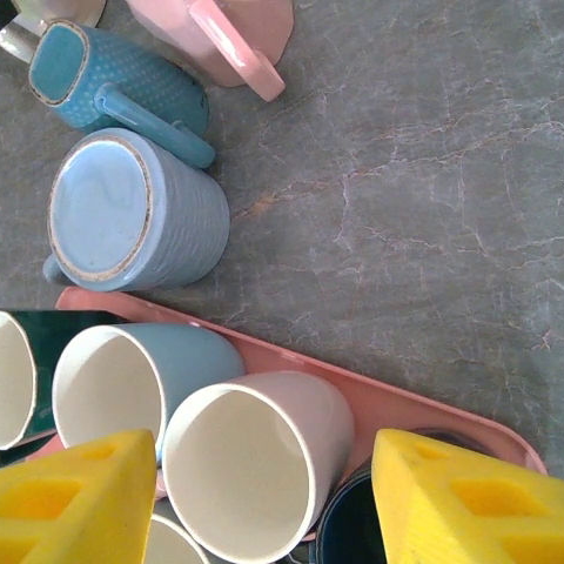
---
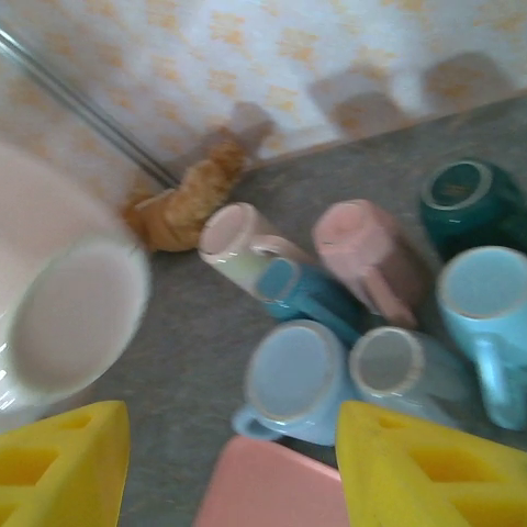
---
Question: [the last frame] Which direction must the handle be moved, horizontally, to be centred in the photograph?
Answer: left

